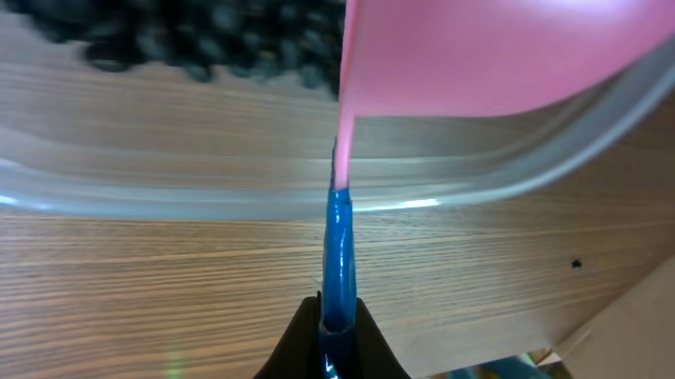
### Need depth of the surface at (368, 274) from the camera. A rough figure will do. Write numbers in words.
Twenty-four centimetres.

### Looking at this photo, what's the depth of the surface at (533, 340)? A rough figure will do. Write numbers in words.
Forty-seven centimetres.

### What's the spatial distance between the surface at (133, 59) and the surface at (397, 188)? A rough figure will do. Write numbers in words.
Fourteen centimetres.

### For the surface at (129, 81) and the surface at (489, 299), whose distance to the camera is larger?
The surface at (489, 299).

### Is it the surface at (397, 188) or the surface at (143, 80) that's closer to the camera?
The surface at (143, 80).

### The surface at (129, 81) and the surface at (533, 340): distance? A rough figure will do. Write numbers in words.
Fifty-five centimetres.

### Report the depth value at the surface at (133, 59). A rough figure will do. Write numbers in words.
Eight centimetres.

